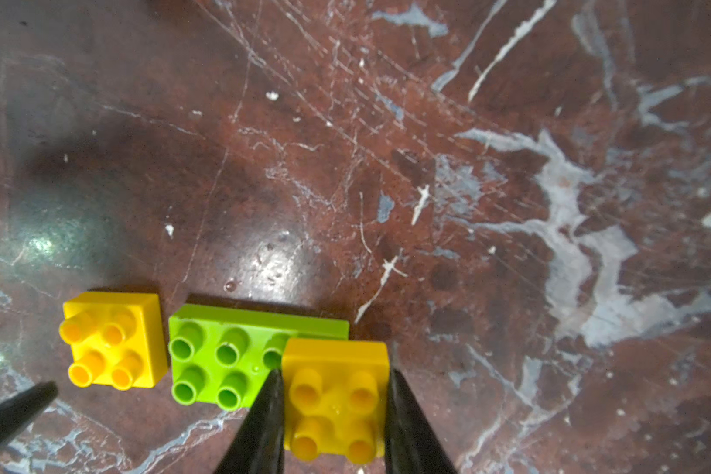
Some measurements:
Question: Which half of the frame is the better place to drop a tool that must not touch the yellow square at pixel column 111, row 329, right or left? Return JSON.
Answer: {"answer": "right"}

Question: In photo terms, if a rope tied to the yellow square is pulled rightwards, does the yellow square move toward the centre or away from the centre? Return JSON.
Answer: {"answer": "toward the centre"}

